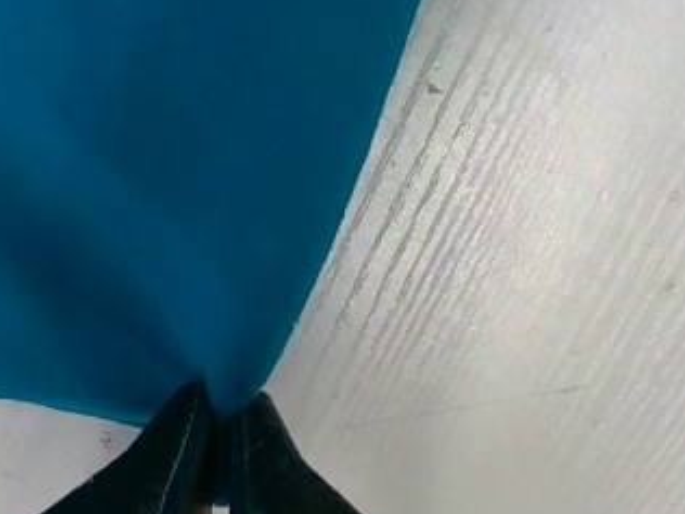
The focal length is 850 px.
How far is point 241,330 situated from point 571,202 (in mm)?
64

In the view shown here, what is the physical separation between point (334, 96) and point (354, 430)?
6.4 centimetres

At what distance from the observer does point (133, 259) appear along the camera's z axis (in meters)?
0.14

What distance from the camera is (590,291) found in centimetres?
16.4

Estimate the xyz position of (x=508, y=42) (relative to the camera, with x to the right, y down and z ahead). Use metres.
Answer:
(0.027, -0.036, 0.147)

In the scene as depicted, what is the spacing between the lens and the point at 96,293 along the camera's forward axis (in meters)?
0.14

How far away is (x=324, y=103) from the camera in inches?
5.62

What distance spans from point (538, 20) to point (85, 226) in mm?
83

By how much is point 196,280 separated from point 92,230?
1.9 cm

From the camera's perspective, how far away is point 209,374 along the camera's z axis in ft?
0.49

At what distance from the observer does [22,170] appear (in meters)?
0.14

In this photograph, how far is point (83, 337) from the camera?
14.4 cm

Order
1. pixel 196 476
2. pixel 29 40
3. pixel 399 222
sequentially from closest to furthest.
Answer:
pixel 196 476
pixel 29 40
pixel 399 222

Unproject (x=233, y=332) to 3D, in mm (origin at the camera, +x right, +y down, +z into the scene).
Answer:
(-19, 13, 148)

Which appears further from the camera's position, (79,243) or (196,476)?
(79,243)

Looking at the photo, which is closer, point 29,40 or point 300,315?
point 29,40

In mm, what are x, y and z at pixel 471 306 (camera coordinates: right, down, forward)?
(24, 9, 161)

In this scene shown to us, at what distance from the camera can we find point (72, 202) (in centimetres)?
13.7

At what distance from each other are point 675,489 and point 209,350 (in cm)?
10.4

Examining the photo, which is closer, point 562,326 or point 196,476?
point 196,476

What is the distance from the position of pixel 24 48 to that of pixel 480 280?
8.9 cm

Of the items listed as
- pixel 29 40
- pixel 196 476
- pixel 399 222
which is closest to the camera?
pixel 196 476

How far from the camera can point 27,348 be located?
0.473 ft
